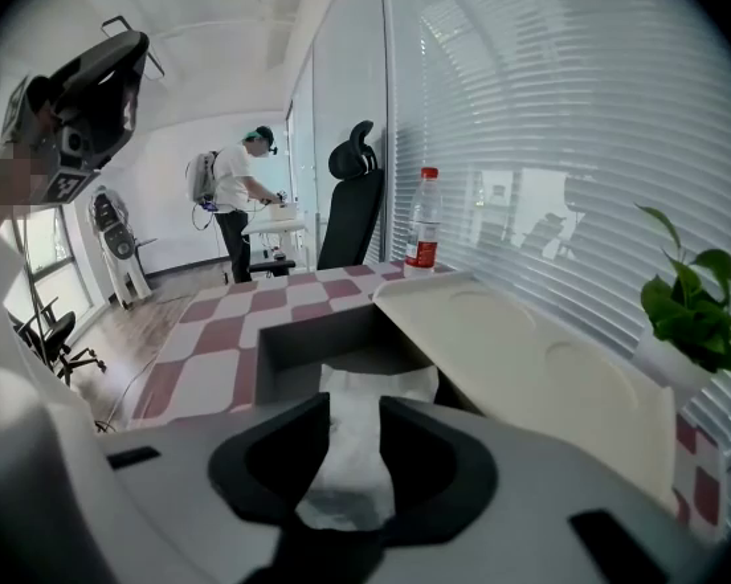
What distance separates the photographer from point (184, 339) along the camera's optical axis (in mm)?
228

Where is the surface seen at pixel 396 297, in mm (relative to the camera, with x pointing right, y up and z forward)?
(30, -5, 190)

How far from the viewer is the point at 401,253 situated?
740 millimetres

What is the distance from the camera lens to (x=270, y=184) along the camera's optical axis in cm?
292.3

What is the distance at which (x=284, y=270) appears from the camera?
3.383ft

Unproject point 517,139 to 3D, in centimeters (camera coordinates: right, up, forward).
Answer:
(31.0, 31.4, 29.5)

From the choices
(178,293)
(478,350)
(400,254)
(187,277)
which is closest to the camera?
(478,350)

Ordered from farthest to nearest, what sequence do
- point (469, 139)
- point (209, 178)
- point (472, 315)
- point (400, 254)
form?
point (209, 178) → point (400, 254) → point (469, 139) → point (472, 315)

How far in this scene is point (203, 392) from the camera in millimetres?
159

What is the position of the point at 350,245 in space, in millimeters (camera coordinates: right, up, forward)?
(-51, 155, 657)

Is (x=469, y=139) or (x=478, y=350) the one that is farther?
(x=469, y=139)

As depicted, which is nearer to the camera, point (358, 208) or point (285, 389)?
point (285, 389)

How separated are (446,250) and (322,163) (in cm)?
125.9

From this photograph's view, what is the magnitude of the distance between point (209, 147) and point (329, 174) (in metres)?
2.81

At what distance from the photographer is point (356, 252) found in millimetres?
609

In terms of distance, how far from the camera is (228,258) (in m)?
3.11

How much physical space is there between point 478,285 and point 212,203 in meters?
1.91

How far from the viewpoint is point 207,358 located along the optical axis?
7.99 inches

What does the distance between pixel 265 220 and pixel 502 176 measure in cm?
188.9

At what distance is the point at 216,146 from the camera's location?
2.29 metres

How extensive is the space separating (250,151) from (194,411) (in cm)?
198.8

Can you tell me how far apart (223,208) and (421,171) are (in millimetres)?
1685
